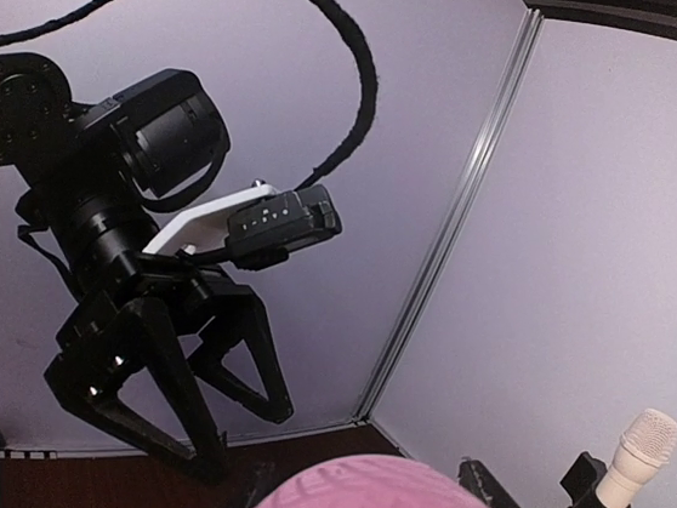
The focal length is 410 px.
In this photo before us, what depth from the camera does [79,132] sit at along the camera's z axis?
17.9 centimetres

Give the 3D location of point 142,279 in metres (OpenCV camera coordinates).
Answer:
(-0.084, 0.011, 0.163)

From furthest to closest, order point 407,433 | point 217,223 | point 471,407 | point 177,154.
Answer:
point 407,433 > point 471,407 > point 177,154 > point 217,223

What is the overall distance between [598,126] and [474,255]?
13.13 inches

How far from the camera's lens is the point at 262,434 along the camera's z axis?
66.7 centimetres

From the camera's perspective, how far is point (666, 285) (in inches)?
18.86

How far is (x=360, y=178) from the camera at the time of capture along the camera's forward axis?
623 millimetres

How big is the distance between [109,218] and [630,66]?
78.3cm

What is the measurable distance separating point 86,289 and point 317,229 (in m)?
0.124

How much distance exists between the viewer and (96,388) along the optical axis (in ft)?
0.463

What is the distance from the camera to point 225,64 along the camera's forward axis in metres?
0.441

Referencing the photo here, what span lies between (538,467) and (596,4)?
290.8cm

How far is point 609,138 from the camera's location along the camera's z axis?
57.1 centimetres

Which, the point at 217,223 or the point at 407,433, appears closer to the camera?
the point at 217,223

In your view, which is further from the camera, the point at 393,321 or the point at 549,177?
the point at 393,321

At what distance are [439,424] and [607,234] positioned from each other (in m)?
0.473

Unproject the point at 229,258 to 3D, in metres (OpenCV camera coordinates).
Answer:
(-0.052, 0.002, 0.193)

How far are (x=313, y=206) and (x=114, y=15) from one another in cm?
36.5

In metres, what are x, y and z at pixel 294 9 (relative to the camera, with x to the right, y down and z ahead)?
(-0.059, -0.307, 0.454)

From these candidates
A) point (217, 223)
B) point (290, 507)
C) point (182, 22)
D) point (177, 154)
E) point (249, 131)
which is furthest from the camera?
point (249, 131)

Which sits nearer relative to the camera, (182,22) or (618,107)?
(182,22)

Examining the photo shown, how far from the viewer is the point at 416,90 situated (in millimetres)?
613

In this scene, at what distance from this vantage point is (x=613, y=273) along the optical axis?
21.61 inches
